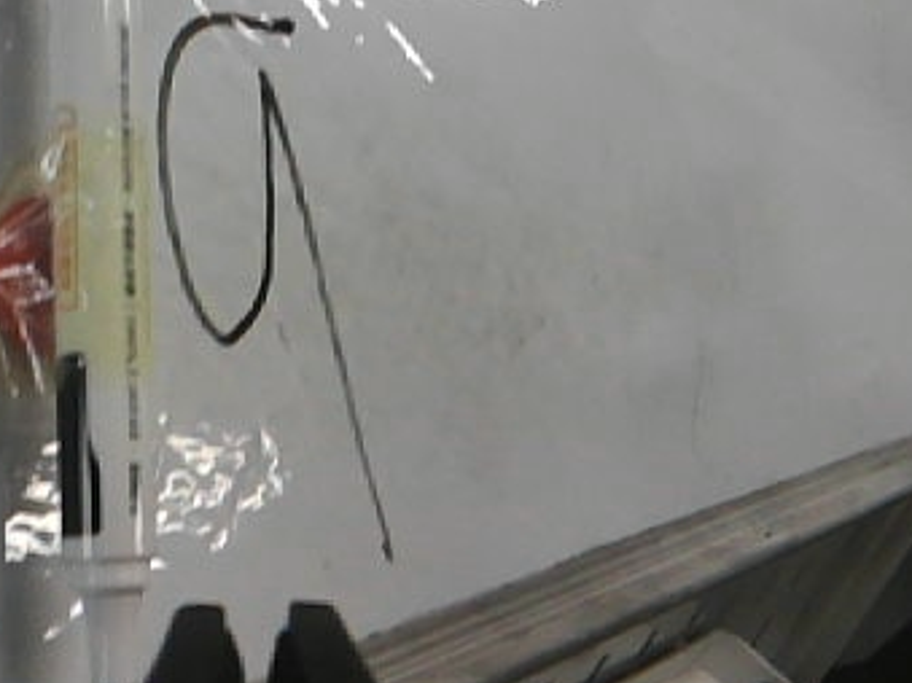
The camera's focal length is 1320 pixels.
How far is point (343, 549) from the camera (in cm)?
27.1
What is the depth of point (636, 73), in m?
0.395
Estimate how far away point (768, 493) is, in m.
0.406
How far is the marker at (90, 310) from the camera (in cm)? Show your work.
Physical size ≈ 1.6 cm
Edge pixels: (56, 310), (150, 310)
Size in pixels = 150 - 56 = 94 px
Distance = focal length · physical size / size in pixels = 1320 · 1.6 / 94 = 22.5 cm
